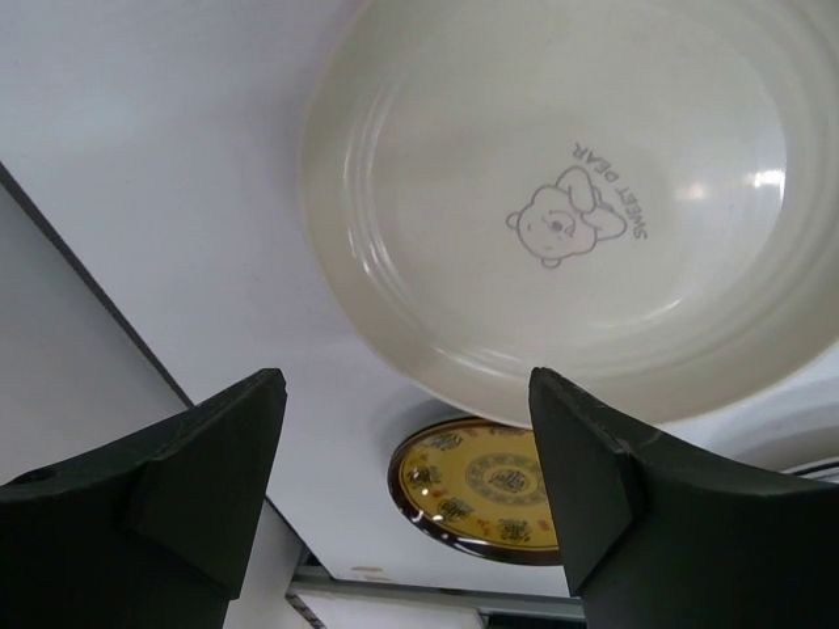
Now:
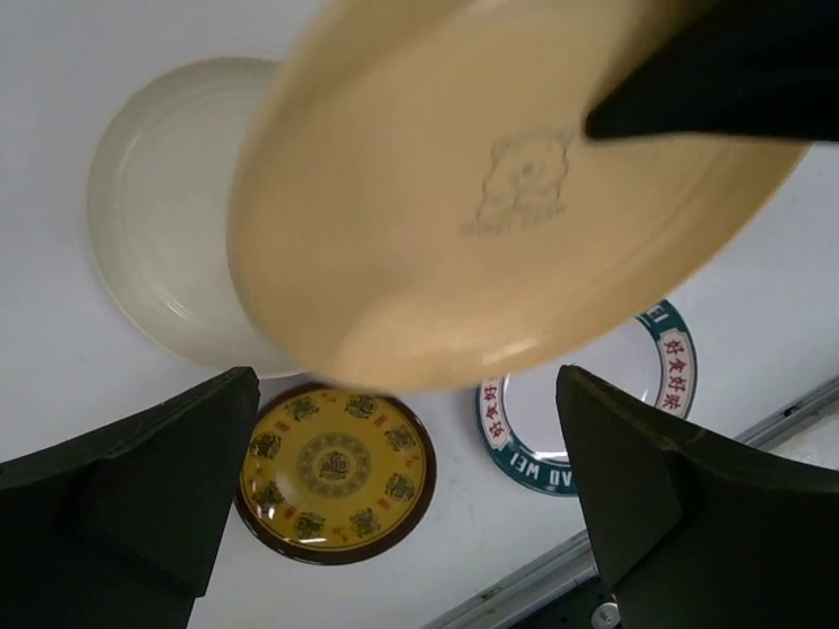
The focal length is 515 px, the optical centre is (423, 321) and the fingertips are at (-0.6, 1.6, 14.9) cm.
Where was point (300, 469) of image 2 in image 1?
[470, 469]
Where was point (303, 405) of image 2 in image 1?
[506, 426]
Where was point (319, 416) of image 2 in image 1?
[518, 439]
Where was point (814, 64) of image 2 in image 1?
out of view
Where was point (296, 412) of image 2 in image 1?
[496, 428]
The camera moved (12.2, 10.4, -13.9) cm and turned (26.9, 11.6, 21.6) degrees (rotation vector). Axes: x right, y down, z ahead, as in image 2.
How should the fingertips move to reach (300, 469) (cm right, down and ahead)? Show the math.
Same point in image 1: (470, 469)
Lens distortion: small
With the camera's turn undone = (470, 469) rotated by (-26.9, -11.6, -21.6) degrees = (485, 771)
Disparity in y = 771 - 469 = 302 px
Pixels from centre = 771 - 321 = 450 px
Depth = (focal length * move down - pixels from centre * move ahead) / disparity = (515 * 10.4 - 450 * (-13.9)) / 302 = (5356 - (-6255)) / 302 = 11611 / 302 = 38.4 cm
Right of the camera = (x - centre x) * depth / focal length = (300 - 423) * 38.4 / 515 = -9.2 cm
Down from the camera = (y - centre y) * depth / focal length = (469 - 321) * 38.4 / 515 = 11.0 cm
Offset = (right, down, depth) - fingertips = (-9.2, 11.0, 38.4) - (-0.6, 1.6, 14.9) = (-8.6, 9.4, 23.5) cm
If I closed now, would that point be between the fingertips? no
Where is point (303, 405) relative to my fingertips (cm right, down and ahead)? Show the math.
Same point in image 1: (506, 426)
Lens distortion: small
With the camera's turn undone = (506, 426) rotated by (-26.9, -11.6, -21.6) degrees = (500, 687)
Disparity in y = 687 - 405 = 282 px
Pixels from centre = 687 - 321 = 366 px
Depth = (focal length * move down - pixels from centre * move ahead) / disparity = (515 * 10.4 - 366 * (-13.9)) / 282 = (5356 - (-5087.4)) / 282 = 10443.4 / 282 = 37.0 cm
Right of the camera = (x - centre x) * depth / focal length = (303 - 423) * 37.0 / 515 = -8.6 cm
Down from the camera = (y - centre y) * depth / focal length = (405 - 321) * 37.0 / 515 = 6.0 cm
Offset = (right, down, depth) - fingertips = (-8.6, 6.0, 37.0) - (-0.6, 1.6, 14.9) = (-8.0, 4.4, 22.1) cm
If I closed now, would that point be between the fingertips? no
